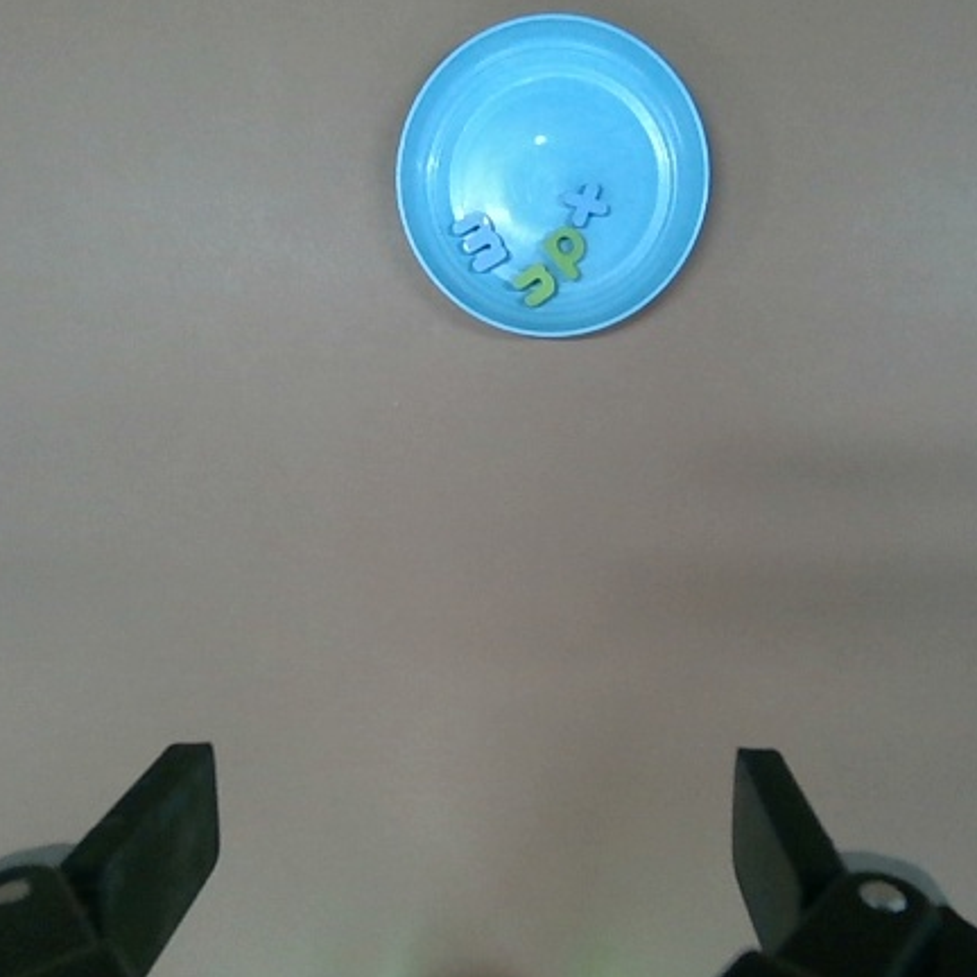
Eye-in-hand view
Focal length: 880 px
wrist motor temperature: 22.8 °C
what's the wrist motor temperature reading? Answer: it's reading 22.8 °c.
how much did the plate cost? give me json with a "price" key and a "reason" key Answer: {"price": null, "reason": "can't tell the price from a photo"}
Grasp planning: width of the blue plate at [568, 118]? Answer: 0.202 metres
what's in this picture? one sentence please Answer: a blue plate with a few small blue and green letter shapes on it sits on a plain greyish-brown surface, with two dark gripper fingers at the bottom corners.
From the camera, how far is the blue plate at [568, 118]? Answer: 0.572 metres
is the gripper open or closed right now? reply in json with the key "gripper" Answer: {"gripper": "open"}
